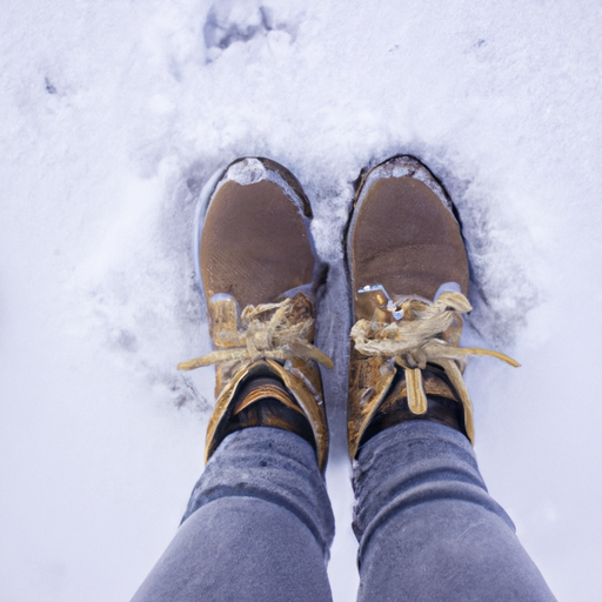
1. how far away is the brown leather boot near column 261, row 306 from the pair of boots near column 383, row 305
a) 10.1 cm
b) 17.7 cm
c) 3.3 cm
d) 5.8 cm
a
2. Please work out how wide the brown leather boot near column 261, row 306 is.
a) 4.3 cm
b) 2.1 cm
c) 1.1 cm
d) 8.6 cm
d
3. Judging by the image, how wide do you think the pair of boots is?
a) 8.4 cm
b) 14.3 cm
c) 4.9 cm
d) 24.4 cm
d
4. How wide is the lace bow near column 425, row 346, so I know how far to open the claw?
a) 6.4 cm
b) 3.4 cm
c) 12.1 cm
c
5. Need the brown leather boot near column 261, row 306's length.
a) 27.0 cm
b) 16.9 cm
a
